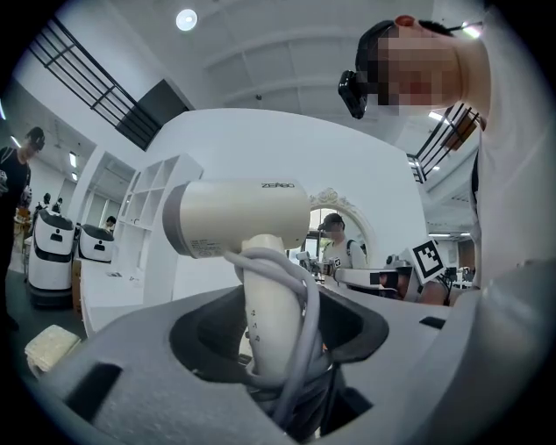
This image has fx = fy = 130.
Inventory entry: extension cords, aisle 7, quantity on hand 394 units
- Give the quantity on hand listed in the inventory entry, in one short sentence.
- The quantity on hand is 394 units.
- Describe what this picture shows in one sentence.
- A wide-angle view shows a white hair dryer with its cord wrapped around the handle close to the camera, in a bright white room with a mirror, shelves, robots and a few people.
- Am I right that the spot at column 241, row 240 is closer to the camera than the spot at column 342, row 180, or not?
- yes
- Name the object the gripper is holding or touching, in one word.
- Dryer
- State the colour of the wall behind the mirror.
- White
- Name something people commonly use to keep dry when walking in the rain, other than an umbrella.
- A raincoat
